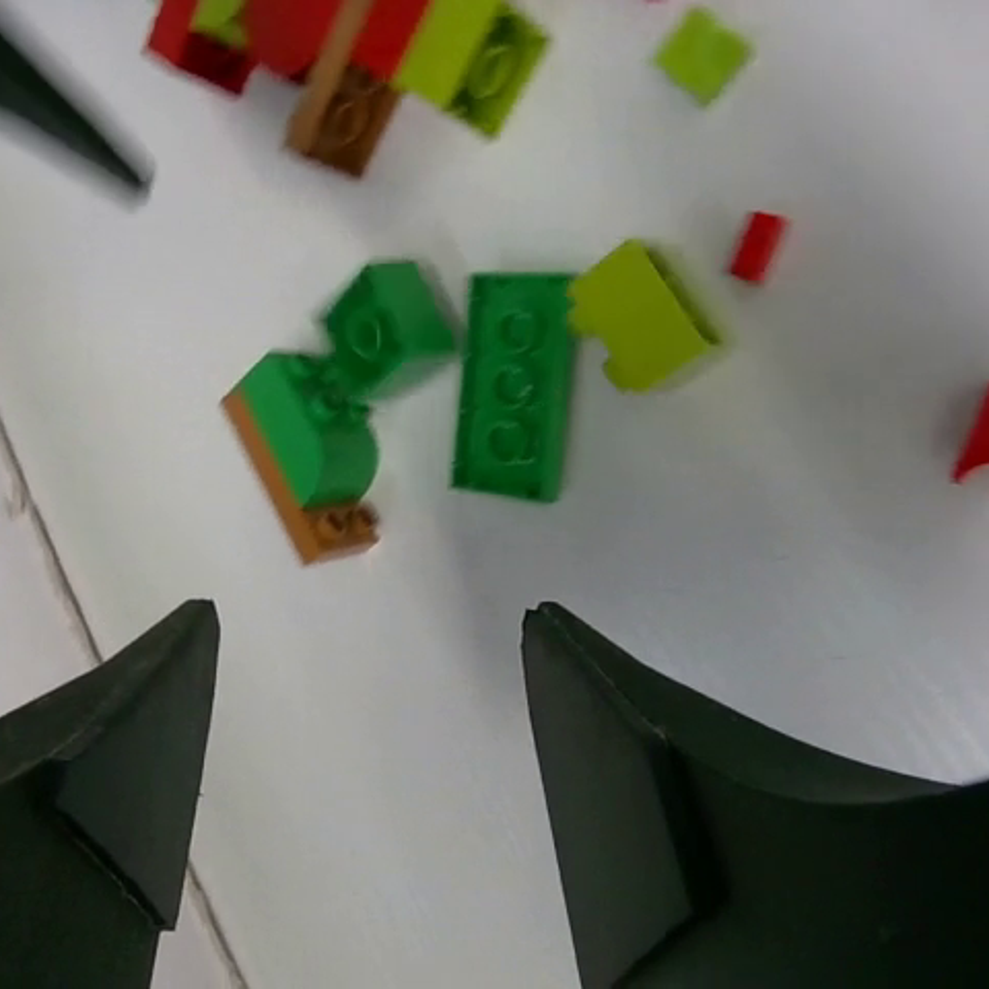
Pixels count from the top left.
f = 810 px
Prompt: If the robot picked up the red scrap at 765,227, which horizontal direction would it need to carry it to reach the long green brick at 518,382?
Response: left

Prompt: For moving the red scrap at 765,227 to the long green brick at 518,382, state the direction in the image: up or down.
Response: down

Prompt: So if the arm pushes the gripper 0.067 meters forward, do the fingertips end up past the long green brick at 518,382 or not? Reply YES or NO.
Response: NO

